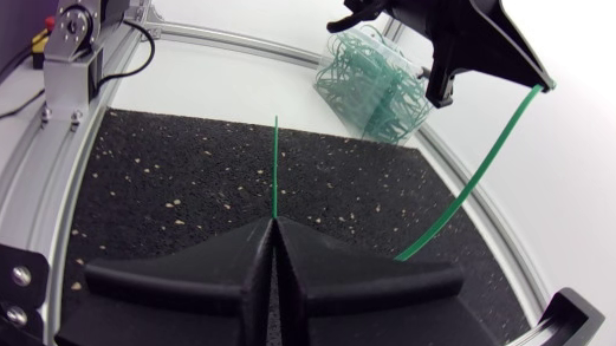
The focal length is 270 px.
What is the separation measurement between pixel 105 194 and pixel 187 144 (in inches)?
4.55

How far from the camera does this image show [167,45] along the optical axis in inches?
19.45

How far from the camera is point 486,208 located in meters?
0.50

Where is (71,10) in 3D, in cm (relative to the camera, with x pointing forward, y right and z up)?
(13.0, -20.1, 13.9)

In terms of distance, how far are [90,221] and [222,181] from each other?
14.1 centimetres

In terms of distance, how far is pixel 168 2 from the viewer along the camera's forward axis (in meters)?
0.48

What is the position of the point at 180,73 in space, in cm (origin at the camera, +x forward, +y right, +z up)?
(42.3, -22.9, 17.9)

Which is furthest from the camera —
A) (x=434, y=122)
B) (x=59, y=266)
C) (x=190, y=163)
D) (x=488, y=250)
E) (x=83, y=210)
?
(x=434, y=122)

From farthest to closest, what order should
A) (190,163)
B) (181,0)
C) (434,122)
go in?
(434,122) > (181,0) > (190,163)

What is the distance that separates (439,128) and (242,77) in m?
0.52

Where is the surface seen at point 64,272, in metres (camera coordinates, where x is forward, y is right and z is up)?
(0.125, -0.173, -0.079)

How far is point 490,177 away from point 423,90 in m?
0.29

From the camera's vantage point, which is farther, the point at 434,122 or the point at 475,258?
the point at 434,122

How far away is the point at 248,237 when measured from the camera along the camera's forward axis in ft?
0.25

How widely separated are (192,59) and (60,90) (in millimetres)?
343

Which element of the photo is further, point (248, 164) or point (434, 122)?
point (434, 122)

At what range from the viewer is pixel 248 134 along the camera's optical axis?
0.35 metres

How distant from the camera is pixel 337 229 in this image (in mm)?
289

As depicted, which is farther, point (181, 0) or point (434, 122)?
point (434, 122)

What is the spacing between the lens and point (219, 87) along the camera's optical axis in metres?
0.44

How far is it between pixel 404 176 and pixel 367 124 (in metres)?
0.11

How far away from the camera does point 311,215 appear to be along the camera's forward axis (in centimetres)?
28.9

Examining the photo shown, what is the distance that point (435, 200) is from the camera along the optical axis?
438 millimetres
